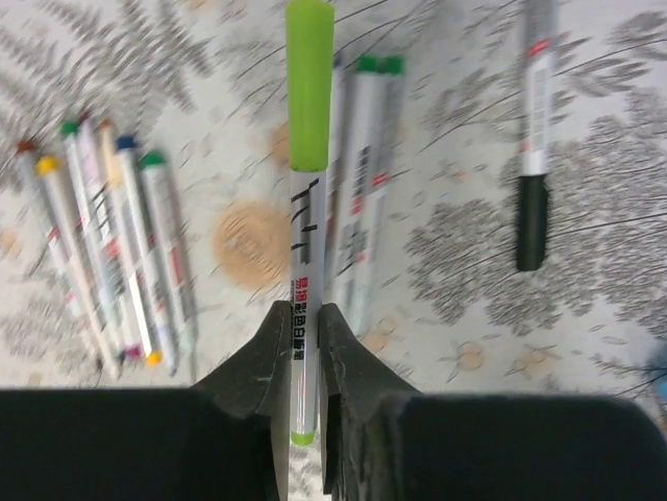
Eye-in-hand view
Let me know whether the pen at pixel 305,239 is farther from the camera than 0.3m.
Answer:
no
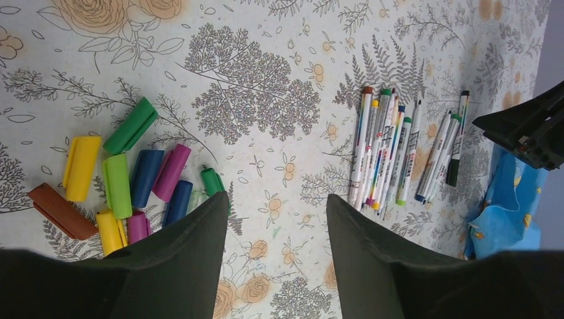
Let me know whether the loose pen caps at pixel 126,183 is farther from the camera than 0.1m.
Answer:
yes
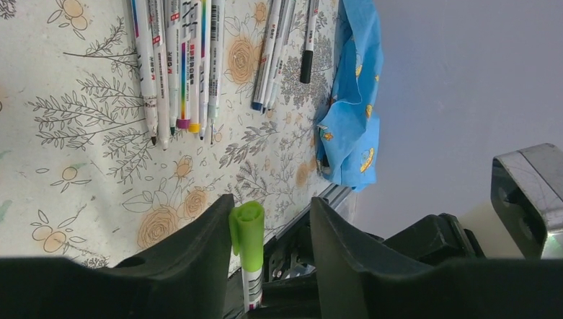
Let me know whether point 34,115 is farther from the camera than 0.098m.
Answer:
yes
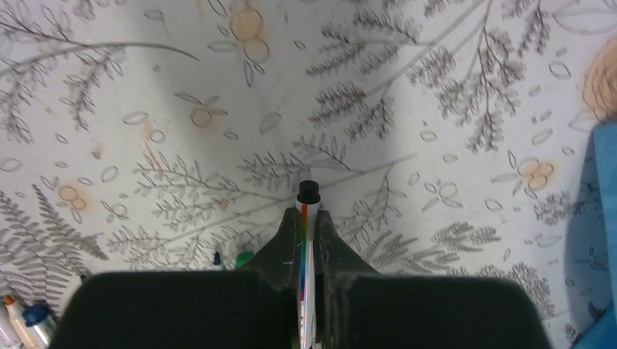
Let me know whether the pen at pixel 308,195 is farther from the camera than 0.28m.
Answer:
no
